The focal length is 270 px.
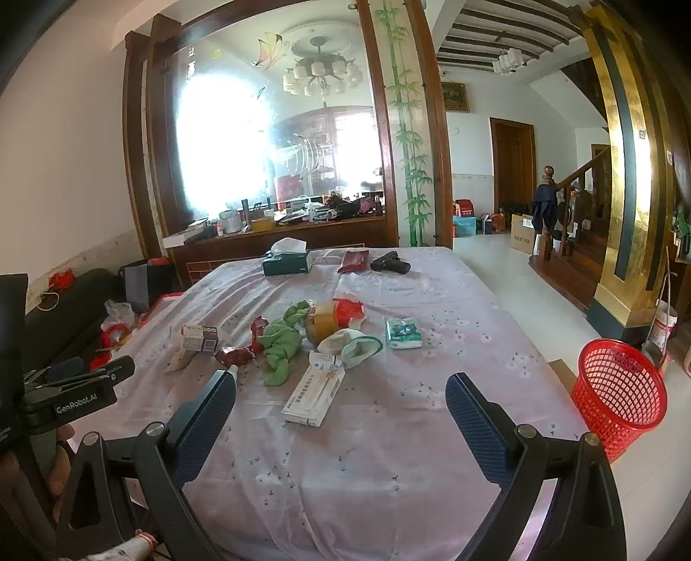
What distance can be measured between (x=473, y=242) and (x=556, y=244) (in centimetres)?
135.7

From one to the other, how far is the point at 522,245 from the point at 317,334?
3.654m

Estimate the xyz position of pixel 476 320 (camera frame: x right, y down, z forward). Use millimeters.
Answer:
(263, 44, 466)

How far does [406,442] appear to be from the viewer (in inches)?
10.53

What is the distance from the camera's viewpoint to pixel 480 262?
112.05 inches

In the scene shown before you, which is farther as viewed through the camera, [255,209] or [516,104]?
[516,104]

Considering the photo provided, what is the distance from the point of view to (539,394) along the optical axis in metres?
0.268

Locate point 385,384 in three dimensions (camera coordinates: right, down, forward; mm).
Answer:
(66, 124, 364)

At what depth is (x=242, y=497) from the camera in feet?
0.696

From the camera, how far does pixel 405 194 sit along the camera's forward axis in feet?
3.851

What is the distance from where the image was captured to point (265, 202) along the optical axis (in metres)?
1.218

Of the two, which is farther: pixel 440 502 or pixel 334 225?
pixel 334 225

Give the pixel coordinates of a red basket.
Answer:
(617, 392)

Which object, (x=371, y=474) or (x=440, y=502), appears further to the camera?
(x=371, y=474)

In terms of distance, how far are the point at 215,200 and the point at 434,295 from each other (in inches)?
56.14

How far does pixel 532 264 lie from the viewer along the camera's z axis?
8.359ft

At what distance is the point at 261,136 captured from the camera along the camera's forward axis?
1490 millimetres

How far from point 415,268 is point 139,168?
1.715m
